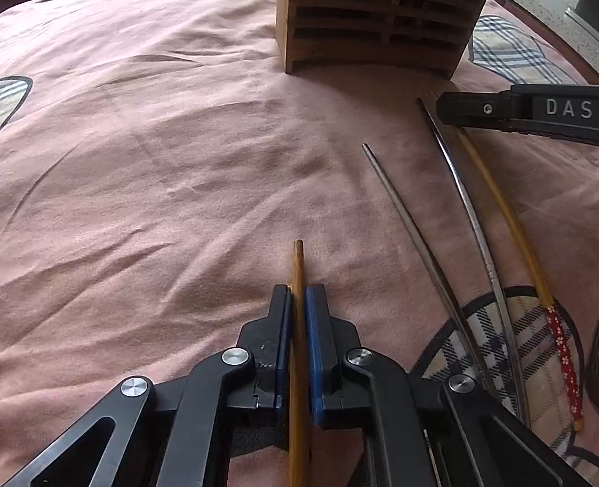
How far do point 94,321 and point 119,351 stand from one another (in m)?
0.017

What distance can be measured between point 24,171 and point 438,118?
25.0 cm

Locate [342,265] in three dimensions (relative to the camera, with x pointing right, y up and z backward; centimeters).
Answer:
(1.8, -1.0, -13.9)

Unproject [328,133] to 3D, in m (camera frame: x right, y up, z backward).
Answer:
(0.016, 0.061, -0.175)

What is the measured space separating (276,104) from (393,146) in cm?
7.3

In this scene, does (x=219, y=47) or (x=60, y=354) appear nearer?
(x=60, y=354)

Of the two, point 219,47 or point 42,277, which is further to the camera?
point 219,47

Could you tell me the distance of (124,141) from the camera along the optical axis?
0.514 ft

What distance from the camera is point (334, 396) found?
70 mm

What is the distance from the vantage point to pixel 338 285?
135mm

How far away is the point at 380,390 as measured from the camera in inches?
2.61

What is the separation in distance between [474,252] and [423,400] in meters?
0.105

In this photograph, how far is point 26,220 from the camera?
127 millimetres

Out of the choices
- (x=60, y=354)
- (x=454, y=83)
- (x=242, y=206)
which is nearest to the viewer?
(x=60, y=354)

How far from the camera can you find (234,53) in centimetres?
20.7

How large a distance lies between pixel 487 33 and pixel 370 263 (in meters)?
0.354

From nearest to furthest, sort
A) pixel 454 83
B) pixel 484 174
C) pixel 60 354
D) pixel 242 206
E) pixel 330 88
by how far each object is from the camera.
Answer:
pixel 60 354, pixel 242 206, pixel 484 174, pixel 330 88, pixel 454 83

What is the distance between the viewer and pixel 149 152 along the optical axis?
15.5cm

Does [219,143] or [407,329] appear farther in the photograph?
[219,143]

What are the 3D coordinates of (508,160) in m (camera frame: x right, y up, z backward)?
(0.141, 0.052, -0.184)

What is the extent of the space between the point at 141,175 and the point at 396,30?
0.615ft

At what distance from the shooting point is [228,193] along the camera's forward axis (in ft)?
0.490

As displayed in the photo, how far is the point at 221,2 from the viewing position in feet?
0.809
